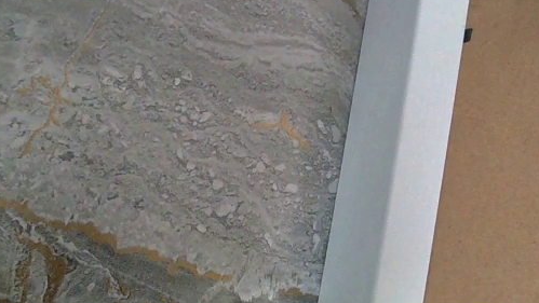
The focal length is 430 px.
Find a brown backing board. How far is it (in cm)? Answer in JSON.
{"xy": [506, 236], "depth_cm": 17.4}
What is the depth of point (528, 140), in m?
0.178
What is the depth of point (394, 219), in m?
0.120
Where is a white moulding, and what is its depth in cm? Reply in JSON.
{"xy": [395, 148], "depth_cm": 12.1}
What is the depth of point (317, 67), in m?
0.135
